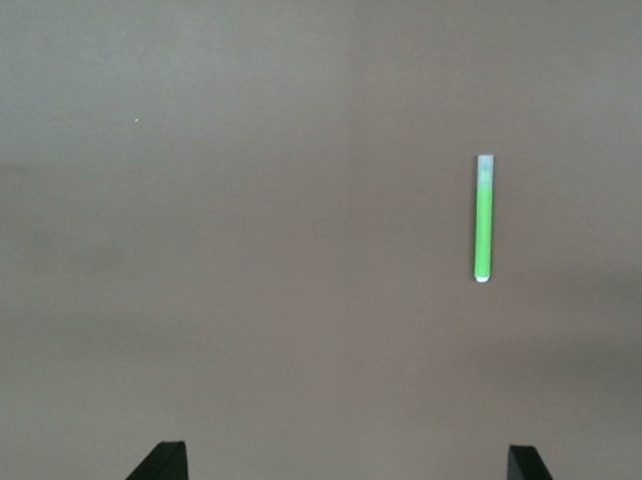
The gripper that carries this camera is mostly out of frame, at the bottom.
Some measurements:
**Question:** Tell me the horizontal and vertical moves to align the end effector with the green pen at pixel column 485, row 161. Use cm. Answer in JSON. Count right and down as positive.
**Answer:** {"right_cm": 11.2, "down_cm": -11.5}

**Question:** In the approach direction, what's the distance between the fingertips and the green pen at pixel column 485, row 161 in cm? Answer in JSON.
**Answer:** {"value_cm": 40.5}

